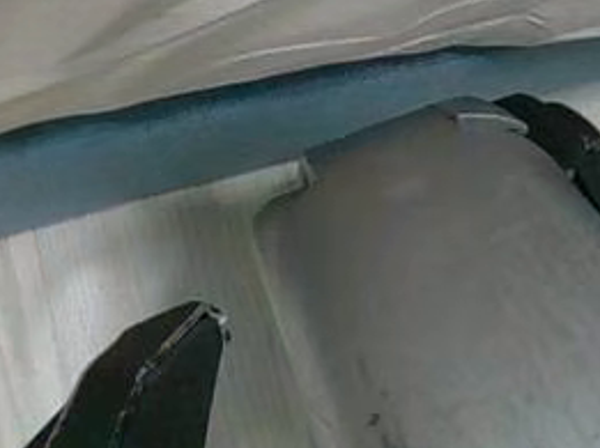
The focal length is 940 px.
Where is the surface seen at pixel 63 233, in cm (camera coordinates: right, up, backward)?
(-12.5, -0.4, -52.3)

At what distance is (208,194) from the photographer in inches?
20.32

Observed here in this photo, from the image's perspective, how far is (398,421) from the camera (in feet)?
0.469

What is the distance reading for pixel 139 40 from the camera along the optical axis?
203mm

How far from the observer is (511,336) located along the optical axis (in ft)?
0.460

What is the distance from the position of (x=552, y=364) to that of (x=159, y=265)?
399mm

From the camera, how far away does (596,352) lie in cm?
13.3

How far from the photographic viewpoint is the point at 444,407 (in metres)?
0.138

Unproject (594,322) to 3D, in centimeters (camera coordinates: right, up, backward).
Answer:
(4.5, -1.5, -13.8)

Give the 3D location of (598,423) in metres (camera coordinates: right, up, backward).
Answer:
(0.040, -0.027, -0.123)

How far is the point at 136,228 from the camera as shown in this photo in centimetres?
51.9

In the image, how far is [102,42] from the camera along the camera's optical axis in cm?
19.9

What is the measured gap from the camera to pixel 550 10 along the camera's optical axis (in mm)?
239
